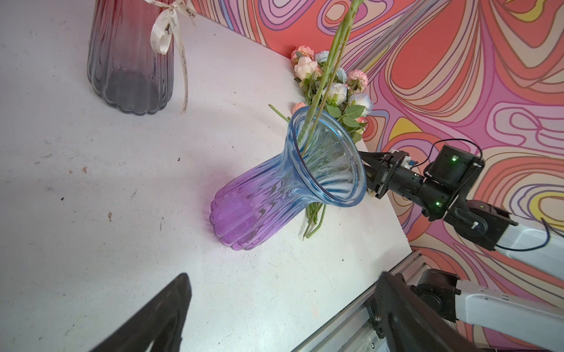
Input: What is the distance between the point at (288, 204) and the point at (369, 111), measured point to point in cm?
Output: 54.9 cm
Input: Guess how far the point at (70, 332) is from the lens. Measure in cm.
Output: 19.2 cm
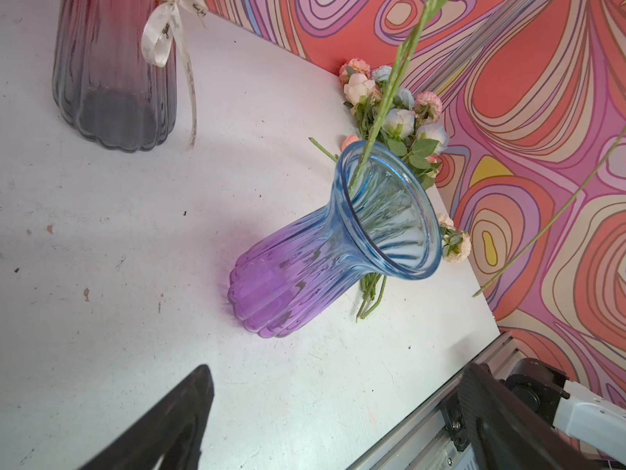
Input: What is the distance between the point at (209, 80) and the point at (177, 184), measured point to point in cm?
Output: 19.5 cm
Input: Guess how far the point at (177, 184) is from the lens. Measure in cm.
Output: 33.5 cm
